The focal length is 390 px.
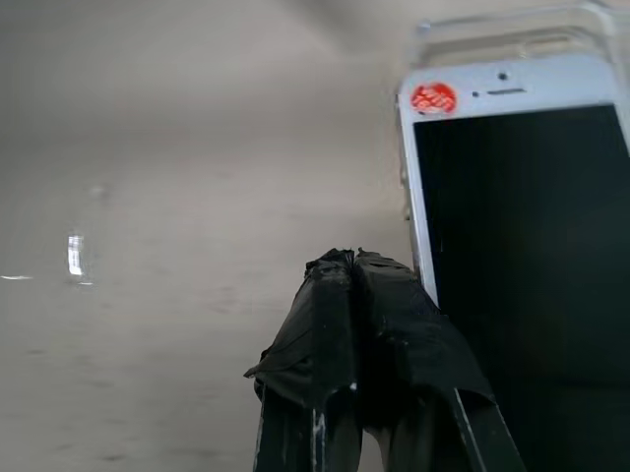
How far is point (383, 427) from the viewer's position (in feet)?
0.209

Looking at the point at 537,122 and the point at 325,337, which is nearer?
the point at 325,337

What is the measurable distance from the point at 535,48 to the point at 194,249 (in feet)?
0.406

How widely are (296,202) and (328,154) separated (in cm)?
1.8

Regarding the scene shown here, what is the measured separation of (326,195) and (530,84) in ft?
0.229

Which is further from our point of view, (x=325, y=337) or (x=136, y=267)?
(x=136, y=267)

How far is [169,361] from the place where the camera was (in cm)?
10.8

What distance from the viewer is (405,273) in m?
0.079

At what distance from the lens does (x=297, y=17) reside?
0.138m

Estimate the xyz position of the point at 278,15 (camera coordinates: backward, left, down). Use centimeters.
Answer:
(-14.0, 1.2, -8.0)

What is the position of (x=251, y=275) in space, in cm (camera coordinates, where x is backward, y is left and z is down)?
(-11.4, 1.7, 1.2)

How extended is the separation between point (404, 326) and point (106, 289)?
0.096 m

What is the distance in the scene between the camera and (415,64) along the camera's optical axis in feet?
0.409

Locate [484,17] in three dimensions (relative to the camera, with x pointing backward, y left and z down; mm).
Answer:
(-126, -58, -72)

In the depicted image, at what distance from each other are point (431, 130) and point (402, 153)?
11 mm

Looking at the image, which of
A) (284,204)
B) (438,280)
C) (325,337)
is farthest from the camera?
(284,204)

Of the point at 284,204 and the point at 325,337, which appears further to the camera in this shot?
the point at 284,204

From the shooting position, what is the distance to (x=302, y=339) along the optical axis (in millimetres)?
62

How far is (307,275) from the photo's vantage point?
92 millimetres

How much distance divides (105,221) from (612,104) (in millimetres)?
158

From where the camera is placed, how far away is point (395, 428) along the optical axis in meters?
0.061

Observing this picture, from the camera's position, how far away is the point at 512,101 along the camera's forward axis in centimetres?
11.4

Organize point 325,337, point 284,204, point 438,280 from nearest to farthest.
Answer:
point 325,337
point 438,280
point 284,204
